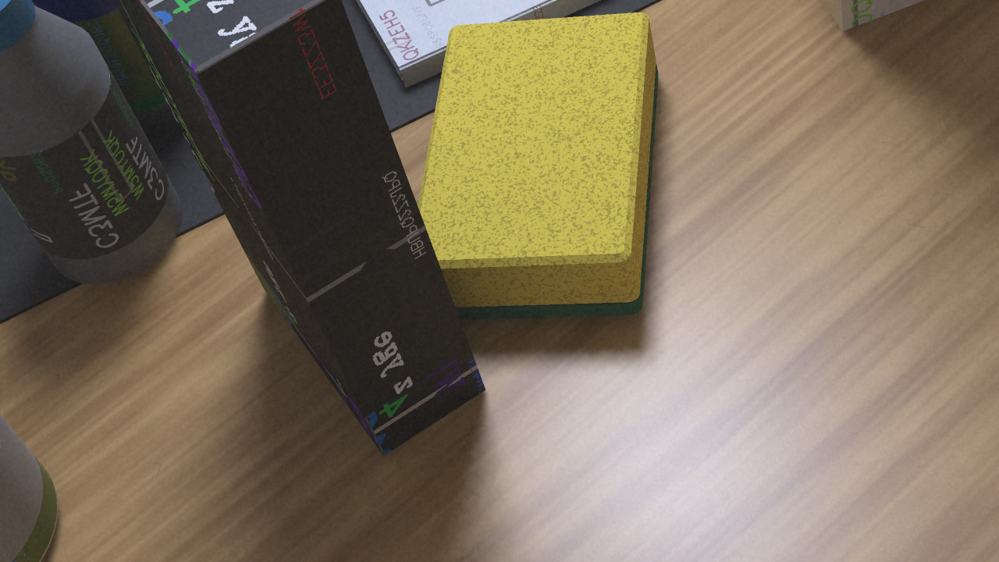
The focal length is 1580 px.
[request] Taking depth into account, what's the distance between the sponge located at <543, 166> and the spot at pixel <537, 2>? Roughly is fine. Answer in a sentence.
[reply] A string stretched from the sponge located at <543, 166> to the spot at pixel <537, 2> would measure 11 cm.
[request] camera to the sponge located at <543, 166> distance pls
Roughly is fine. Answer in a sentence.
[reply] The sponge located at <543, 166> lies at roughly 53 cm from the camera.
[request] How far is the spot at pixel <206, 176> from me, looking through this camera? Roughly is fine. Answer in a sentence.
[reply] In camera coordinates, the spot at pixel <206, 176> has a depth of 51 cm.
[request] What's the camera depth reading for the spot at pixel <13, 293>? Roughly is fine. Answer in a sentence.
[reply] The z-distance from the camera to the spot at pixel <13, 293> is 58 cm.
[request] how far away is the spot at pixel <396, 366> from the camera in this shot
Roughly is fine. Answer in a sentence.
[reply] The distance from the camera to the spot at pixel <396, 366> is 48 cm.
[request] Between the spot at pixel <15, 87> and the spot at pixel <676, 53>, what's closest to the camera? Answer in a sentence.
[reply] Checking the spot at pixel <15, 87> against the spot at pixel <676, 53>, the one with less depth is the spot at pixel <15, 87>.
[request] The spot at pixel <396, 366> and the spot at pixel <13, 293>: distance? Roughly is fine. Answer in a sentence.
[reply] From the spot at pixel <396, 366> to the spot at pixel <13, 293> it is 18 cm.
